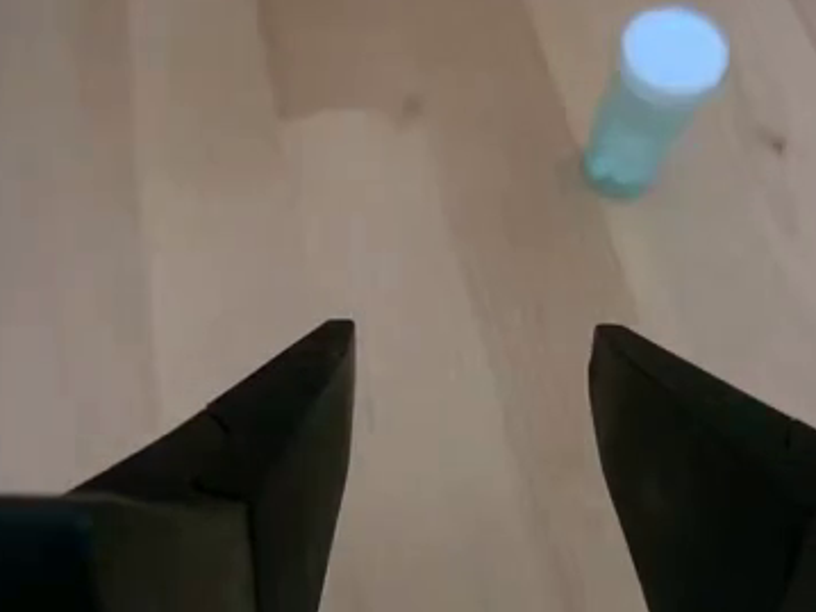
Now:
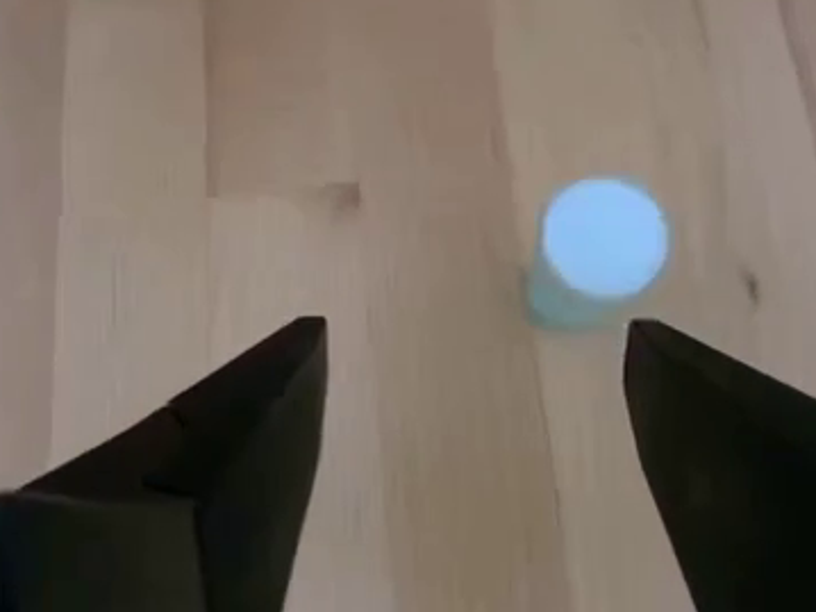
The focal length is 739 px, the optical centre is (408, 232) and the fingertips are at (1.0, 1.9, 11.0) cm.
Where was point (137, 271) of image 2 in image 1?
[222, 195]
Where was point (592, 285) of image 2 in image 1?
[671, 81]
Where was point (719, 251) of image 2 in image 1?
[741, 120]
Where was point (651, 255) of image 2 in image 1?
[717, 64]
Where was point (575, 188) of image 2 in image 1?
[642, 19]
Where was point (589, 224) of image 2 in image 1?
[663, 39]
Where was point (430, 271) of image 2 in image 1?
[496, 161]
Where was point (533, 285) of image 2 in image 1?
[595, 153]
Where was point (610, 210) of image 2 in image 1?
[677, 29]
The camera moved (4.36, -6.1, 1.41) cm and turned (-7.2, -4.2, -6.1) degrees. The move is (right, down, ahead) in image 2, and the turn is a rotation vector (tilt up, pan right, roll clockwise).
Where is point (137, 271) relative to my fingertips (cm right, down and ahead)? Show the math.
Same point in image 1: (222, 195)
Lens distortion: small
Corrected for the turn = (222, 195) rotated by (7.2, 4.2, 6.1) degrees = (286, 85)
Parallax in y = 85 − 271 = -186 px
Pixels from centre = 85 − 232 = -147 px
Depth = (focal length × move down − pixels from centre × move ahead) ÷ parallax = (739 × (-6.1) − (-147) × 1.41) ÷ (-186) = (-4507.9 − (-207.27)) ÷ (-186) = -4300.63 ÷ (-186) = 23.1 cm
Right of the camera = (x − centre x) × depth ÷ focal length = (137 − 408) × 23.1 ÷ 739 = -8.5 cm
Down from the camera = (y − centre y) × depth ÷ focal length = (271 − 232) × 23.1 ÷ 739 = 1.2 cm
From the fingertips = (right, down, depth) − fingertips = (-8.5, 1.2, 23.1) − (1.0, 1.9, 11.0) = (-9.5, -0.7, 12.1) cm
Between the fingers? no
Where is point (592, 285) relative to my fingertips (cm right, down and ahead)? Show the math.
Same point in image 1: (671, 81)
Lens distortion: small
Corrected for the turn = (671, 81) rotated by (7.2, 4.2, 6.1) degrees = (764, 9)
Parallax in y = 9 − 285 = -276 px
Pixels from centre = 9 − 232 = -223 px
Depth = (focal length × move down − pixels from centre × move ahead) ÷ parallax = (739 × (-6.1) − (-223) × 1.41) ÷ (-276) = (-4507.9 − (-314.43)) ÷ (-276) = -4193.47 ÷ (-276) = 15.2 cm
Right of the camera = (x − centre x) × depth ÷ focal length = (592 − 408) × 15.2 ÷ 739 = 3.8 cm
Down from the camera = (y − centre y) × depth ÷ focal length = (285 − 232) × 15.2 ÷ 739 = 1.1 cm
From the fingertips = (right, down, depth) − fingertips = (3.8, 1.1, 15.2) − (1.0, 1.9, 11.0) = (2.8, -0.8, 4.2) cm
Between the fingers? no
